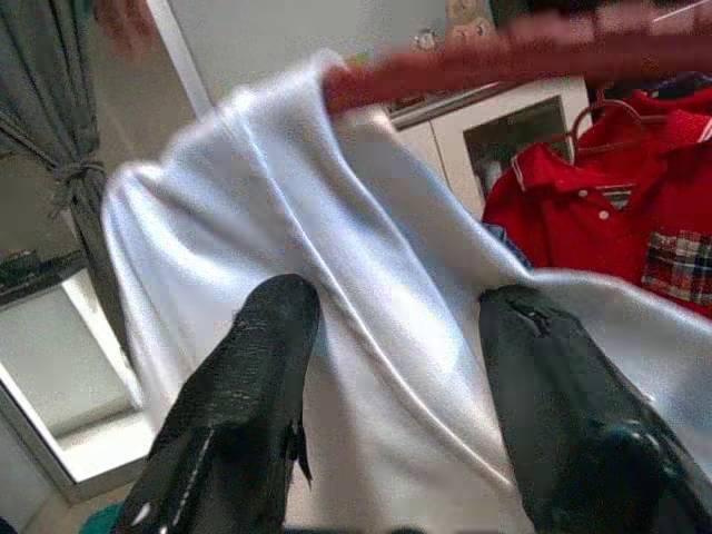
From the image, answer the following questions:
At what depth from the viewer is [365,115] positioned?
3.35 inches

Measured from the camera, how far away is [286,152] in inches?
3.71

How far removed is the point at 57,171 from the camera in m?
1.028

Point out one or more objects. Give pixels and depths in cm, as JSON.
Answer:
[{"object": "white cloth", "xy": [333, 224], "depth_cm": 9.8}]

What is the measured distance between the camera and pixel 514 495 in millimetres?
83

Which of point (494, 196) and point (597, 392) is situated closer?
point (597, 392)

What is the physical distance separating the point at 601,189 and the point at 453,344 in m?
0.550

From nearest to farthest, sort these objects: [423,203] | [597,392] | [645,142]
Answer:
[597,392] < [423,203] < [645,142]

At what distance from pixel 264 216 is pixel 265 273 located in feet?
0.047

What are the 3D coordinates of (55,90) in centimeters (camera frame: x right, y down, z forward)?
(-67.1, -39.1, 99.3)

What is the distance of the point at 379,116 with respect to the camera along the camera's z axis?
0.290 feet

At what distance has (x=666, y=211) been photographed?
51.2 cm

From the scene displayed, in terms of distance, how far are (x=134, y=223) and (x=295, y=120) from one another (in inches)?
2.10

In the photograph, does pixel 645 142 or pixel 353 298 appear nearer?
pixel 353 298

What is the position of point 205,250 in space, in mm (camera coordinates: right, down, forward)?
(-38, -4, 114)

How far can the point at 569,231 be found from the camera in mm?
580

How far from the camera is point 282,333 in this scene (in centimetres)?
7.6
